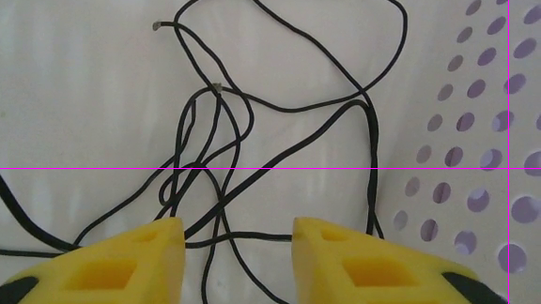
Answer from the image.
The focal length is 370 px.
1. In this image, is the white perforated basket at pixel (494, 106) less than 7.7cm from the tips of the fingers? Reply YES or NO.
NO.
